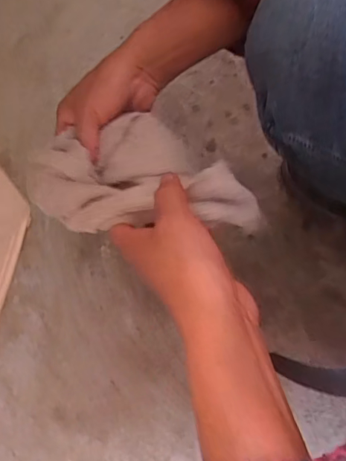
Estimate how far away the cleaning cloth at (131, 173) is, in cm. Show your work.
Endpoints: (29, 195), (255, 197)
Physical size ≈ 17.8 cm
Size in pixels = √((255 − 29)² + (197 − 195)²) = 226 px
Focal length ≈ 430 px
Distance from the camera = focal length × physical size ÷ size in pixels = 430 × 17.8 ÷ 226 = 33.9 cm
